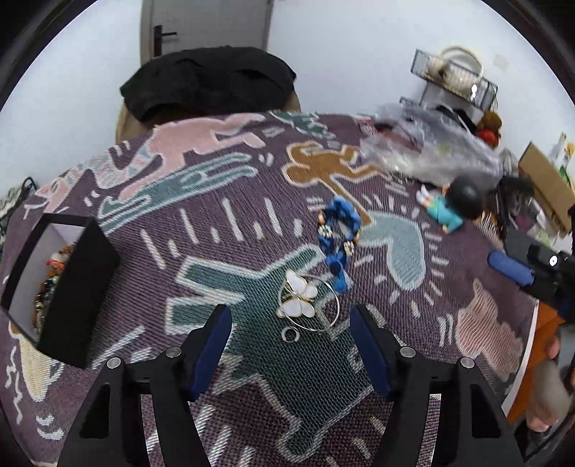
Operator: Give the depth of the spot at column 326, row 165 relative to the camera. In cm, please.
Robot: Roughly 30.4 cm.
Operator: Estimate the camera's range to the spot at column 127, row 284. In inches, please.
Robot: Roughly 6.2 in.
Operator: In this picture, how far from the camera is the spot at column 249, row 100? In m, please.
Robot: Roughly 0.457 m.
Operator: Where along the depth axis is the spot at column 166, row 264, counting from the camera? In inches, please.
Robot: Roughly 6.9 in.
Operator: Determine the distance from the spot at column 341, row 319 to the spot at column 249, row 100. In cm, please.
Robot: Roughly 53.7 cm.
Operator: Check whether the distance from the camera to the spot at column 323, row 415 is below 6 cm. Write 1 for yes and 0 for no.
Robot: 0
